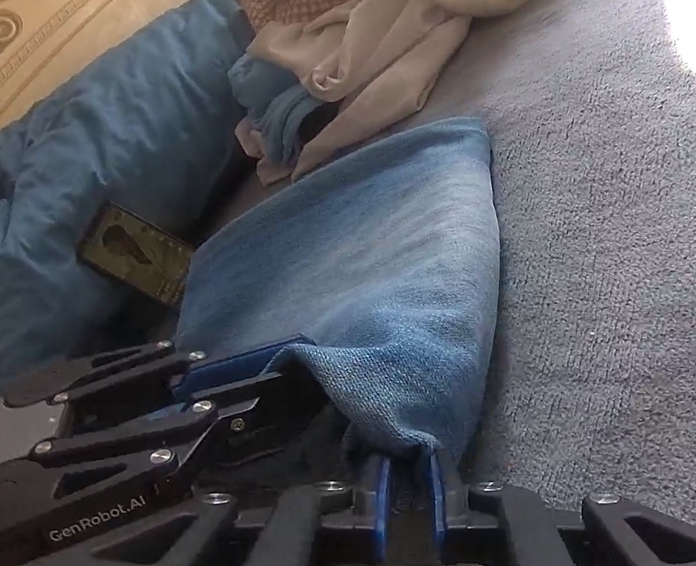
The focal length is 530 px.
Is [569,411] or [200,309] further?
[200,309]

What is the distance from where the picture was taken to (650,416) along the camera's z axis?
14.3 centimetres

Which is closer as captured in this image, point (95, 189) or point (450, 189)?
point (450, 189)

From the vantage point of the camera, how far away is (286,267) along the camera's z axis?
0.33 meters

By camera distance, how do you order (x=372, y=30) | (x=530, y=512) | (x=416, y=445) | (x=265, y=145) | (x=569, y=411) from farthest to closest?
(x=265, y=145)
(x=372, y=30)
(x=569, y=411)
(x=416, y=445)
(x=530, y=512)

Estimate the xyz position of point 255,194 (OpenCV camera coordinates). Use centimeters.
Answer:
(-11.2, -10.8, 62.7)

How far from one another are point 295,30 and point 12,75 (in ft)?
3.10

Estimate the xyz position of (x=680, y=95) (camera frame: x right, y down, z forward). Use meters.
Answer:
(0.157, -0.097, 0.209)

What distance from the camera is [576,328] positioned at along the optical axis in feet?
0.61

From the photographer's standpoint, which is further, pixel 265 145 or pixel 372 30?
pixel 265 145

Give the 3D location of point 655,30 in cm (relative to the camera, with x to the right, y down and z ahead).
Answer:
(17.5, -15.6, 24.9)

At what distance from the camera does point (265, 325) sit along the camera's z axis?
0.31 m

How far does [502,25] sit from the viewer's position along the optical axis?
0.41 meters

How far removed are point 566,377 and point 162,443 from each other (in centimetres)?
14.4

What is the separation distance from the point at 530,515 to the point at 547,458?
0.296ft

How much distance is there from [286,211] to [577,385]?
9.11 inches

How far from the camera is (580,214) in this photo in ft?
0.71

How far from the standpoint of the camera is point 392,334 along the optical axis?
0.574 feet

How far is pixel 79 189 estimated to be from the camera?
596 millimetres

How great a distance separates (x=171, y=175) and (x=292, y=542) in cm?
62.4

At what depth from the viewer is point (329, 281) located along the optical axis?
0.29 meters

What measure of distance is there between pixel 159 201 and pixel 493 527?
0.62 metres

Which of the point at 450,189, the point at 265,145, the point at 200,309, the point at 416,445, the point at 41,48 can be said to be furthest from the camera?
the point at 41,48
